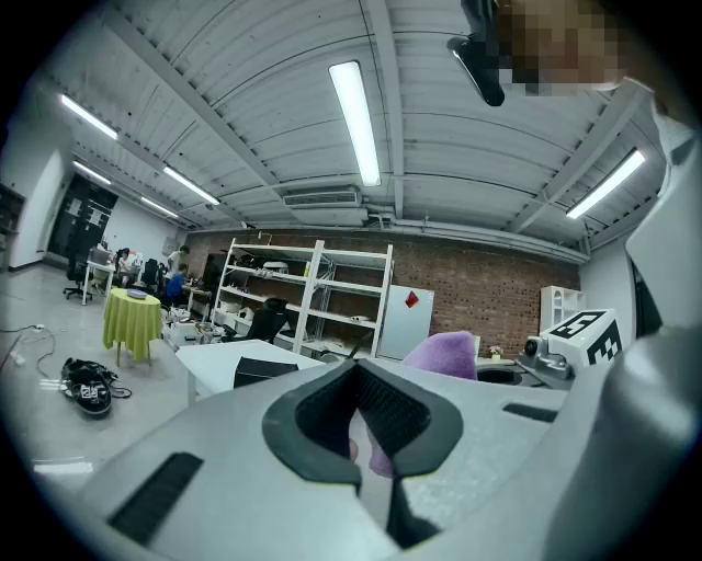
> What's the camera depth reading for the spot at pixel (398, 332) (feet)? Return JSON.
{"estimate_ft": 6}
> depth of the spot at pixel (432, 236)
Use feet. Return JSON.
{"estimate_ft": 8}
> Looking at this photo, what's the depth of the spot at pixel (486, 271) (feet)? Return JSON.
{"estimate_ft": 7}
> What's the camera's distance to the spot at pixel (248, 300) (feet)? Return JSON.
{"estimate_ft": 11}
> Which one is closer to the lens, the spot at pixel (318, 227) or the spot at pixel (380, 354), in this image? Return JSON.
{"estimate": "spot at pixel (380, 354)"}
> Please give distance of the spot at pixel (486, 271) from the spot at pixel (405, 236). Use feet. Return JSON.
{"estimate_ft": 5}
